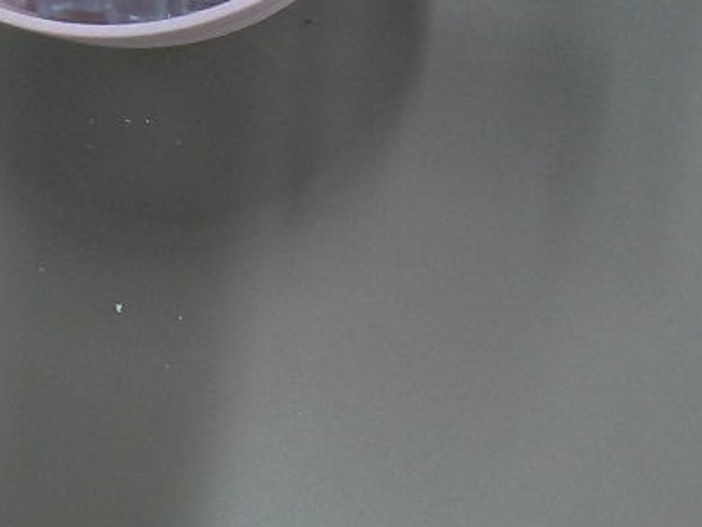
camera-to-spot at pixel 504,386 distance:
32.2 centimeters
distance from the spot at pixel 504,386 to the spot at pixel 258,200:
12.0 centimeters
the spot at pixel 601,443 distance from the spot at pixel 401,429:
7.6 centimeters
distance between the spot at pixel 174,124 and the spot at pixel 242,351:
9.3 centimeters
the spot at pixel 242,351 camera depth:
32.3 centimeters
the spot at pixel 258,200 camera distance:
32.4 centimeters
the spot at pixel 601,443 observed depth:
32.1 centimeters
